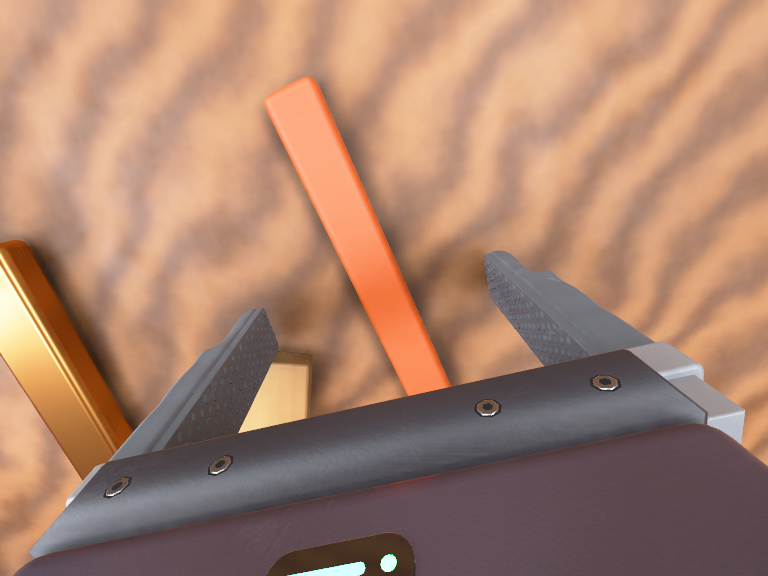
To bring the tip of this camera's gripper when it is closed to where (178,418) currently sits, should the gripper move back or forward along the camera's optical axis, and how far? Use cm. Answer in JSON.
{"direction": "back", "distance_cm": 7.7}

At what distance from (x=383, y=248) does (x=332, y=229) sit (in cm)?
2.5

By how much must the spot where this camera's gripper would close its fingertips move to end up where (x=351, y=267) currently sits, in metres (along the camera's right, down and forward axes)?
(-0.012, -0.017, -0.008)

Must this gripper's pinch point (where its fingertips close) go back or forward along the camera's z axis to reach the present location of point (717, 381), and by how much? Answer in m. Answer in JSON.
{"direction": "forward", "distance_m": 0.036}

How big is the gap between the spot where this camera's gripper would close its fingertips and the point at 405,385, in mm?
51

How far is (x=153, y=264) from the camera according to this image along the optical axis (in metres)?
0.189

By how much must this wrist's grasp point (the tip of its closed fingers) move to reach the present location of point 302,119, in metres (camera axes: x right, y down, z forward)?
(-0.031, -0.078, -0.031)

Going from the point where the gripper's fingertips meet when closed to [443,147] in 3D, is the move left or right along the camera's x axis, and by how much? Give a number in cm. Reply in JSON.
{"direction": "right", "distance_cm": 3.1}

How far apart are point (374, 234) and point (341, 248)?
0.017 metres

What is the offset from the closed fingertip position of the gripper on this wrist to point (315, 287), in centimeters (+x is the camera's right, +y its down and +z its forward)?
(-3.3, -0.8, 1.0)

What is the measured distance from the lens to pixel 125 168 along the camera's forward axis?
173 mm

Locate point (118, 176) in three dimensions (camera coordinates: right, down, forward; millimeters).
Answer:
(-125, -52, 174)

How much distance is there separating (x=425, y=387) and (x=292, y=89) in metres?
0.156

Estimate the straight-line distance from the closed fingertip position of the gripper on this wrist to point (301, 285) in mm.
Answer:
42

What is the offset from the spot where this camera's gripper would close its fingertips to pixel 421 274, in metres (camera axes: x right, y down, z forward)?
(0.023, -0.014, 0.009)

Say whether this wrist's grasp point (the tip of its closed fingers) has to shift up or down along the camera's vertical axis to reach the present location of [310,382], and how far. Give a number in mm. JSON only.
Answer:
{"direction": "down", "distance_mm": 46}

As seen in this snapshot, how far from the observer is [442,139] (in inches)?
6.76

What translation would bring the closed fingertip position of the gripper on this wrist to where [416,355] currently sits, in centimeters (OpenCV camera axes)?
(2.0, 2.8, 0.9)

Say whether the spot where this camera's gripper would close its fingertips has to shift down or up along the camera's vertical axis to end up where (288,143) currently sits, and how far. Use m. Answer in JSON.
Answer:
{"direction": "up", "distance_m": 0.069}

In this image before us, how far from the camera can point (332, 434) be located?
0.228ft
